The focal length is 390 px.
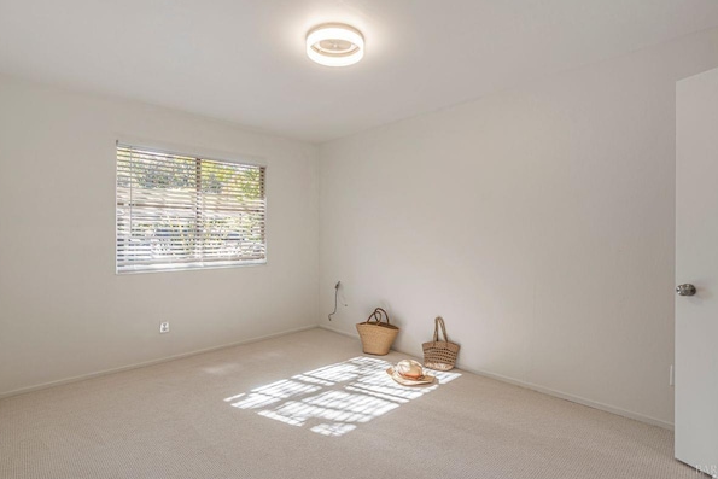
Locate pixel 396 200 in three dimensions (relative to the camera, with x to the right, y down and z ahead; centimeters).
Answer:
(41, -43, 424)

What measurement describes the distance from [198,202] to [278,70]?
6.03 feet

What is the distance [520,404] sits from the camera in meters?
2.88

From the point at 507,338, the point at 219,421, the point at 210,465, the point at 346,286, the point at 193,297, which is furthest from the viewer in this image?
the point at 346,286

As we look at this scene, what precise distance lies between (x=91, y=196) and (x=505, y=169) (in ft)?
11.9

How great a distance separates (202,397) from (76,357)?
1284 mm

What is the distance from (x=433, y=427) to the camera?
2.53 meters

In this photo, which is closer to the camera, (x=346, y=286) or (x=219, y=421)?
(x=219, y=421)

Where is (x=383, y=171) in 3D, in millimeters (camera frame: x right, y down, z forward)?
(275, -770, 4387)

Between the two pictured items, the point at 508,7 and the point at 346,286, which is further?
the point at 346,286

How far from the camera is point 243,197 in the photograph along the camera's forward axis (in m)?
4.49

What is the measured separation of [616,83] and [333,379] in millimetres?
3140

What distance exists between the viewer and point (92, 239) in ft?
11.1

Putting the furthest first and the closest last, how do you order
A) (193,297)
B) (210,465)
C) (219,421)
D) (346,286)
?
(346,286) > (193,297) > (219,421) > (210,465)

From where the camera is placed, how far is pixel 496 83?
10.5 feet

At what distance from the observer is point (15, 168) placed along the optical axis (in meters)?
3.02

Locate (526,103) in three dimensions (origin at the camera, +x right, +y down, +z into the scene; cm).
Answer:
(138, -113, 318)

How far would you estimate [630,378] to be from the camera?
8.70ft

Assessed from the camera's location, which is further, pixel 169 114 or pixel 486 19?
pixel 169 114

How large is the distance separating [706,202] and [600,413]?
1586 mm

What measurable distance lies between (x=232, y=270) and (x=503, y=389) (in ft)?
9.85

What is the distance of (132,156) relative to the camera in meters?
3.65

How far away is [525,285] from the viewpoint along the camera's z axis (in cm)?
320
